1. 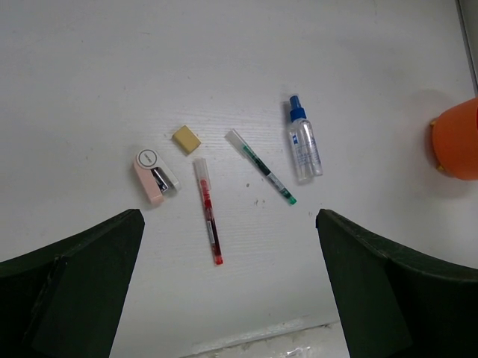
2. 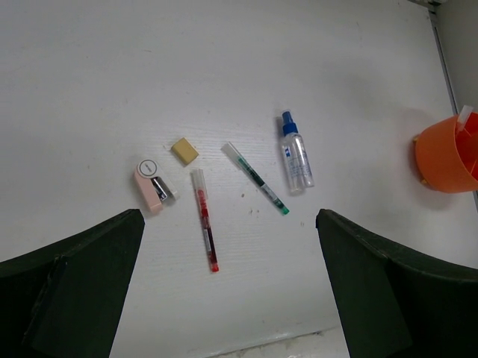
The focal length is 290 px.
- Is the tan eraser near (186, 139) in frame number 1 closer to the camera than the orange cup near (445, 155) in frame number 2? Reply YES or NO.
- YES.
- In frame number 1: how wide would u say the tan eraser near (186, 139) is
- 1.3 in.
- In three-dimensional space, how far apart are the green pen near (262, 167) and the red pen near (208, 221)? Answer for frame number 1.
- 4.3 in.
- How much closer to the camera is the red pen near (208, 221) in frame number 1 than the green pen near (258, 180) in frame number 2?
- 2.3 in.
